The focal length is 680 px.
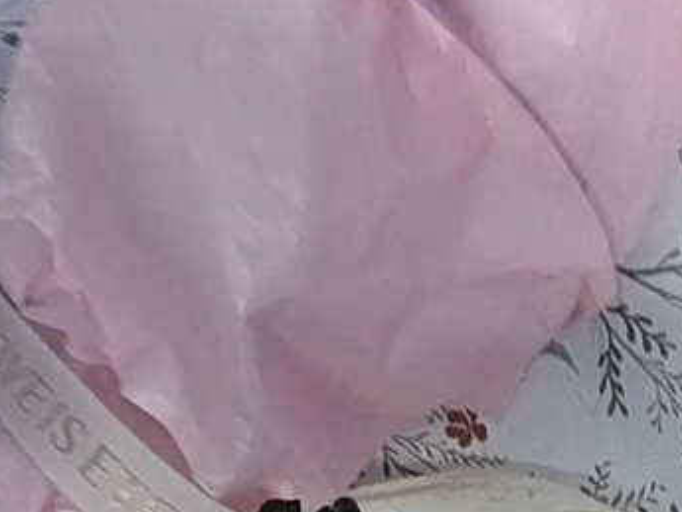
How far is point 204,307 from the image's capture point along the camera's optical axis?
0.474ft

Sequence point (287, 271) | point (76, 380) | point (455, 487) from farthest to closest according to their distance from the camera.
point (455, 487)
point (76, 380)
point (287, 271)

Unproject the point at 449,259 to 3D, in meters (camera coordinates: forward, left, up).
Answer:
(0.157, -0.025, -0.001)

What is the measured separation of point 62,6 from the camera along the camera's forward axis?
0.152m

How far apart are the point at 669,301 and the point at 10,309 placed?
21.9 centimetres

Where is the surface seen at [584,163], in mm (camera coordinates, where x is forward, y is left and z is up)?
(158, -60, 22)

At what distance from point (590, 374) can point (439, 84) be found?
133mm

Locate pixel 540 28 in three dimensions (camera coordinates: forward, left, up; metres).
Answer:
(0.146, -0.047, 0.052)

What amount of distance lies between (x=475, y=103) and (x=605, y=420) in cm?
13.4

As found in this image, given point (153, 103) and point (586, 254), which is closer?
point (153, 103)

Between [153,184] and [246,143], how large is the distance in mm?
28

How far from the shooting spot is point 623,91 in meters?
0.155

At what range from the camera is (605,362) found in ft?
0.742

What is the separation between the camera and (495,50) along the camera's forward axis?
0.146 m

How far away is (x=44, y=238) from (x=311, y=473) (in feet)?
0.295

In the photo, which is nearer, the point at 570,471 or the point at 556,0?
the point at 556,0

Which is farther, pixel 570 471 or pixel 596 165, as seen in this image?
pixel 570 471

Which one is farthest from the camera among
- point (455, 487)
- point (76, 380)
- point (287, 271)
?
point (455, 487)

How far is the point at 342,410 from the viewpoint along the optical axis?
0.529ft

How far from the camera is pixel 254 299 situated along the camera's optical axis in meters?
0.134

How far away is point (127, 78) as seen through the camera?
0.142m

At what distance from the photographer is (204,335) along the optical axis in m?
0.147

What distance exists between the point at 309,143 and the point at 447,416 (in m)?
0.128
